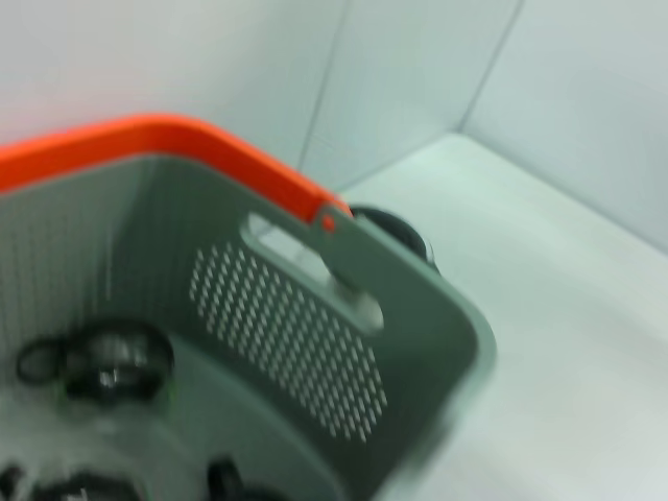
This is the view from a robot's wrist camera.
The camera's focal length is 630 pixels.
pixel (480, 141)/pixel (130, 77) closer to camera: pixel (130, 77)
depth to pixel (635, 161) (meters): 0.794
camera depth of pixel (90, 40) (meters): 0.342
